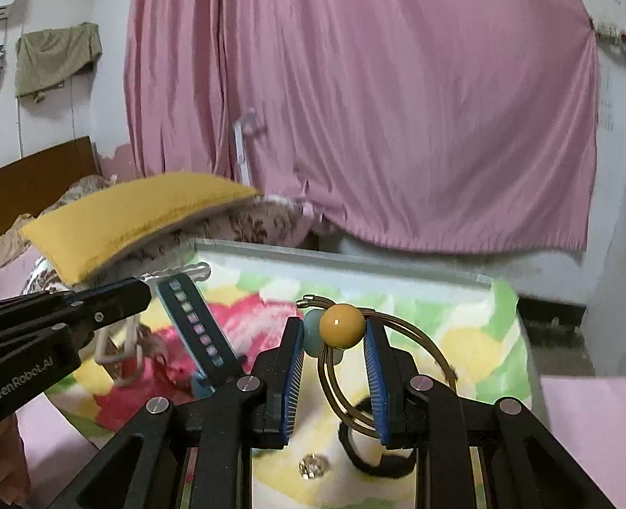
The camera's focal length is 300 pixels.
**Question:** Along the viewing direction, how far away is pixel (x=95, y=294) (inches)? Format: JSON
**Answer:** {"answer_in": 5.1}

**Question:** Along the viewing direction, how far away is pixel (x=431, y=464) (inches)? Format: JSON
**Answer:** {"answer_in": 1.9}

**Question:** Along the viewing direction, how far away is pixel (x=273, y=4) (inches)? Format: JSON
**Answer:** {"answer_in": 38.3}

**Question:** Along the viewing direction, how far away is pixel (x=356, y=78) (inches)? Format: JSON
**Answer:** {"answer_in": 40.2}

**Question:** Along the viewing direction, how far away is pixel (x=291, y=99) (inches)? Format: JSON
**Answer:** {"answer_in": 45.8}

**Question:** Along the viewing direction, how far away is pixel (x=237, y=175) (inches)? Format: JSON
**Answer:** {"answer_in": 56.1}

